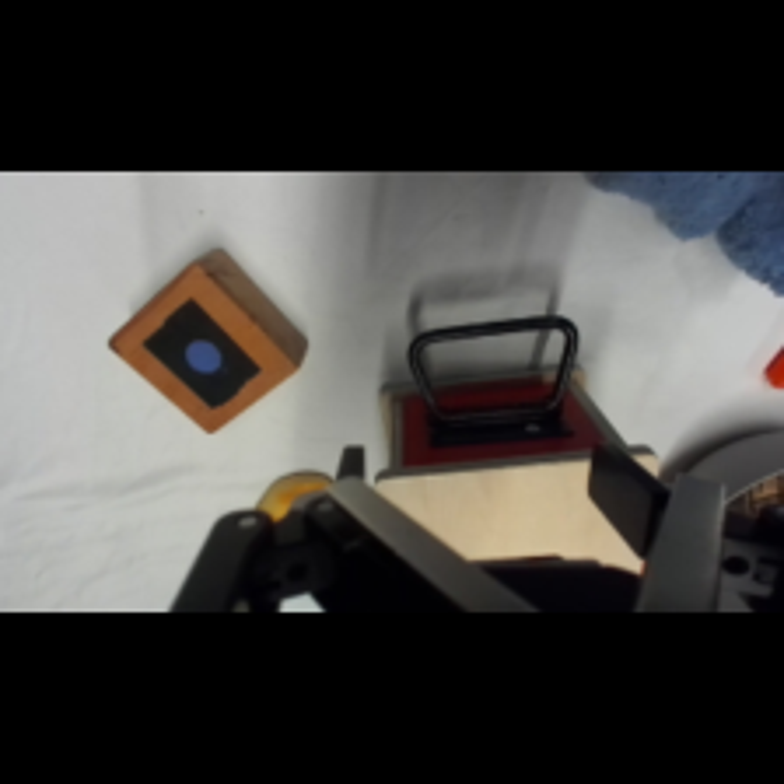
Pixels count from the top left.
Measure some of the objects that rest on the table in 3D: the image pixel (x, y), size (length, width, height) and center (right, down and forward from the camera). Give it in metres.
- orange wooden block: [211, 341]; [0.094, 0.089, 0.038]; [-0.120, -0.034, 0.294] m

